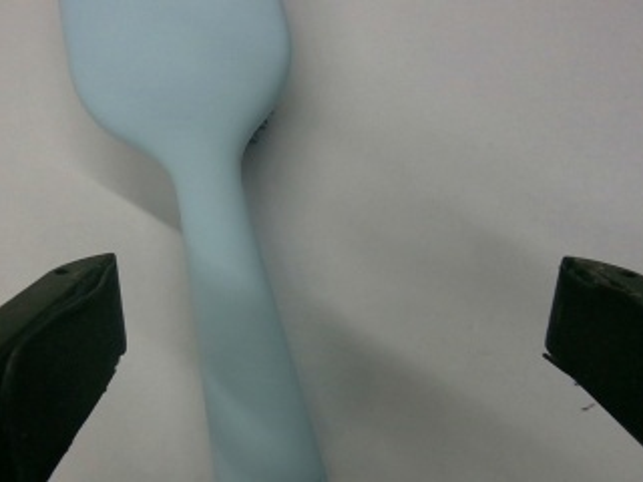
distance camera to the spot at pixel [133, 197] (inches)	6.2
sensor-to-spot at pixel [519, 348] distance (inches)	5.9
depth reading for the spot at pixel [577, 416] (inches)	5.8
measured distance the spot at pixel [639, 185] to the spot at pixel [519, 348] (inches)	3.1
the spot at pixel [639, 185] distance to camera (inches)	6.6
